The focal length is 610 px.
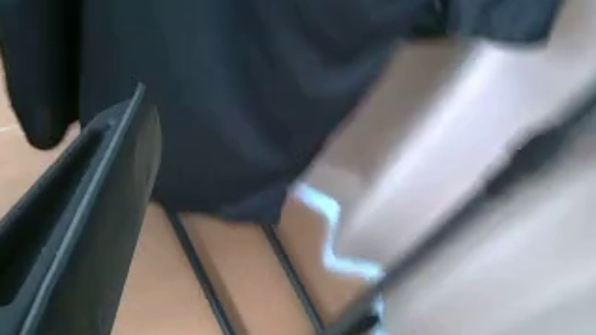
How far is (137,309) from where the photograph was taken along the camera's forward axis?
1084 mm

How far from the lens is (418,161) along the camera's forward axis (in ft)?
2.94

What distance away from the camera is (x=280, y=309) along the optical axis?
114.2cm

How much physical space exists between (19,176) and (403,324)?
0.77 m

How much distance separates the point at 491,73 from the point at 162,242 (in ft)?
2.28

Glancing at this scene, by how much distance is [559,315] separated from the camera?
84.7 centimetres

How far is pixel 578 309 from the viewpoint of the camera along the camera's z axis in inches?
31.78

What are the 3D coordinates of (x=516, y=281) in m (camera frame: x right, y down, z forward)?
(0.328, 0.170, 0.887)

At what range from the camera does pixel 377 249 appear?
1.14 meters

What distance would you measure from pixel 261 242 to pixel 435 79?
526 millimetres

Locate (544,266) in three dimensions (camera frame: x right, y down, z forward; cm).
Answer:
(34.4, 13.8, 82.3)

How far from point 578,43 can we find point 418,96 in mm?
281

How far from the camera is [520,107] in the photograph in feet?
2.39

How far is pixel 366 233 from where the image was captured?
43.52 inches

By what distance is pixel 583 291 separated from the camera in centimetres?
78.3

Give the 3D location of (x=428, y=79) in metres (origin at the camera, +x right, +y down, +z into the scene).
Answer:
(0.186, -0.125, 0.841)

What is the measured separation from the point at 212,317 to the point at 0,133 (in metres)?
0.52
